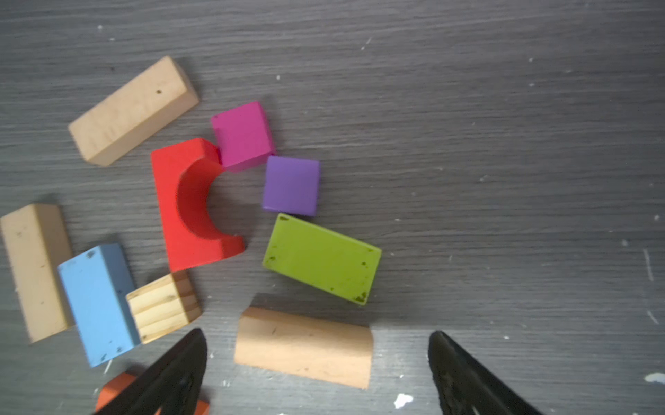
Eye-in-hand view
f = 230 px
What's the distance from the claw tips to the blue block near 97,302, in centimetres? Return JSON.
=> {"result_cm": 13.5}
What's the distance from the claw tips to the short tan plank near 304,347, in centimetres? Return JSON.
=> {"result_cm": 3.9}
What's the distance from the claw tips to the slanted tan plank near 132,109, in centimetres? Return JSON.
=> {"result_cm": 16.1}
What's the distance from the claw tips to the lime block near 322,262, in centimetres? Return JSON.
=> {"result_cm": 4.0}
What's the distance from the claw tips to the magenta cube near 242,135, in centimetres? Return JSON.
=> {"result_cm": 10.6}
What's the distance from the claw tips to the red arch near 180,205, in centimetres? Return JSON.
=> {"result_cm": 9.3}
